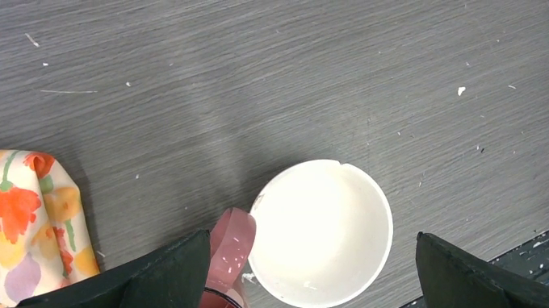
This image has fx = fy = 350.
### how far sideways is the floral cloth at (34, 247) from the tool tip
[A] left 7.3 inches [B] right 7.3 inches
[A] left 7.3 inches

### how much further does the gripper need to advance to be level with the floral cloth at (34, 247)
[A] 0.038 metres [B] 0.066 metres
[A] 0.038 metres

